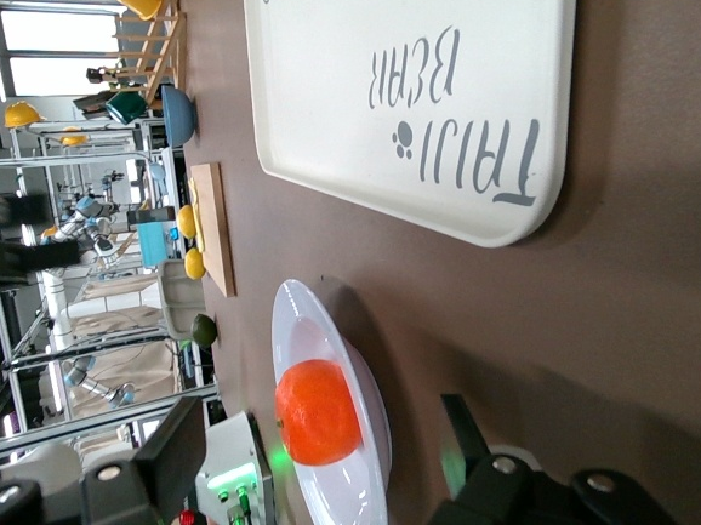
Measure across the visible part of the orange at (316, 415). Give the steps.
Actual size ≈ 7.3 cm
Edge pixels: (300, 362), (332, 464)
Size in the image = √((332 - 300)² + (464 - 362)²) = 107 px
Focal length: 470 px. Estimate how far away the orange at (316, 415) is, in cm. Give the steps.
Distance = focal length × actual size / size in the image = 470 × 7.3 / 107 = 32.1 cm
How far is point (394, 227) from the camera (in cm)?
26.9
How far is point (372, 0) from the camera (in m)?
0.251
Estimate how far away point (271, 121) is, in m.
0.454
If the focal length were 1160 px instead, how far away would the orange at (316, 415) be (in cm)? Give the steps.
Distance = focal length × actual size / size in the image = 1160 × 7.3 / 107 = 79.1 cm
